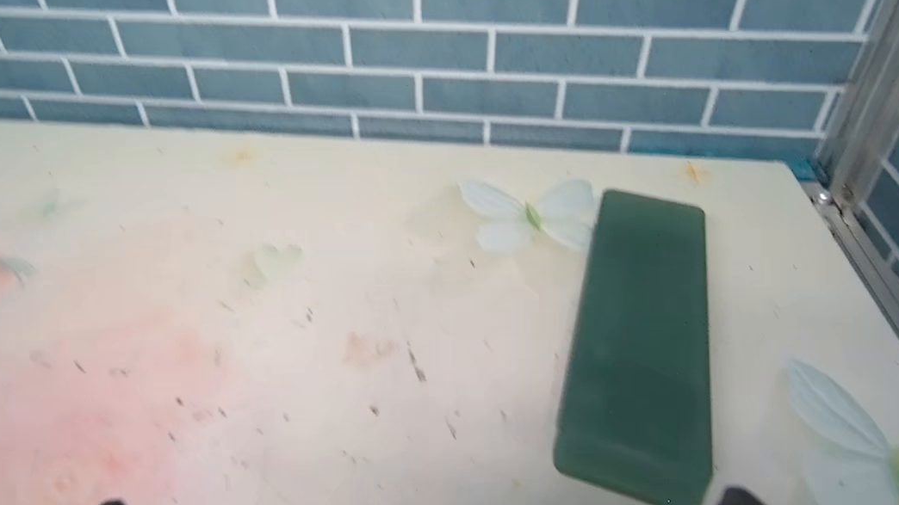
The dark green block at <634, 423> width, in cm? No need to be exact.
roughly 7 cm
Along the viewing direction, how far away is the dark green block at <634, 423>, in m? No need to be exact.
Its depth is about 0.28 m.
